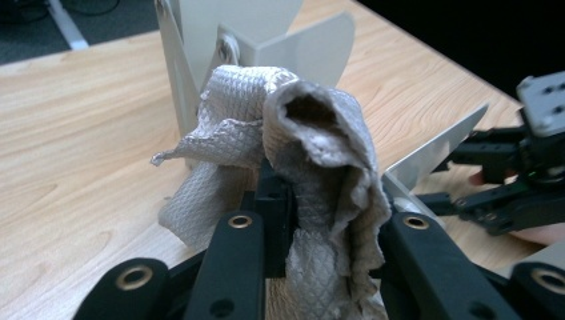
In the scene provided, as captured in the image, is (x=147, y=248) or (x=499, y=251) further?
(x=499, y=251)

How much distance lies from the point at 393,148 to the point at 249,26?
0.200 m

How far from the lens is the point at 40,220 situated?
8.33 inches

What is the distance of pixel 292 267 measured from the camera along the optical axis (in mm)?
79

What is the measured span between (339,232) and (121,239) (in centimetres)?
19.3

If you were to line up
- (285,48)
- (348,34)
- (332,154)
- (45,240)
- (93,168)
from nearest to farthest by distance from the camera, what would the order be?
(332,154) < (285,48) < (348,34) < (45,240) < (93,168)

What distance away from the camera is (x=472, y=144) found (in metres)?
0.257

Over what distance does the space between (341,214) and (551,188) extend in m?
0.208

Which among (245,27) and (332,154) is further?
(245,27)

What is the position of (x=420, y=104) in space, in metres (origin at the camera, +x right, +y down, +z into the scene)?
(0.179, -0.073, 0.376)

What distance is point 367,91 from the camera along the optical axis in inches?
14.70

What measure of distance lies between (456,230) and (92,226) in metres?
0.306

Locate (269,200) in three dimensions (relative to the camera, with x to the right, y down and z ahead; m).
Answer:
(-0.003, 0.010, 0.075)

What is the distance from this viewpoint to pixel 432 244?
0.064m

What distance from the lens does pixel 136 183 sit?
242 millimetres

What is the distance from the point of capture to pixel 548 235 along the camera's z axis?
0.234m

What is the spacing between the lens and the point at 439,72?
17.06 inches
